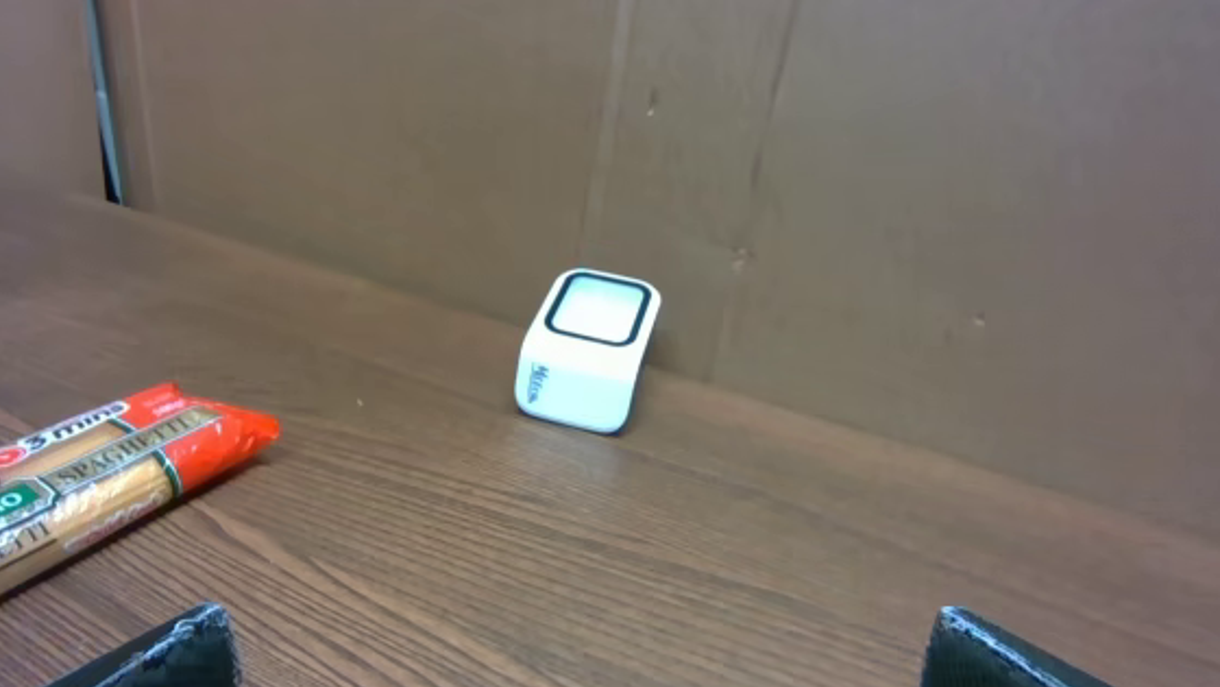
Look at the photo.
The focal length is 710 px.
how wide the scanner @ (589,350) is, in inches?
3.5 inches wide.
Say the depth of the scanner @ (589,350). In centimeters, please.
The depth is 52.0 centimeters.
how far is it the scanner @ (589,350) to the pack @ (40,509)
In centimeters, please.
33.4 centimeters or so.
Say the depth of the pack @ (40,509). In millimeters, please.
The camera is 329 millimeters from the pack @ (40,509).
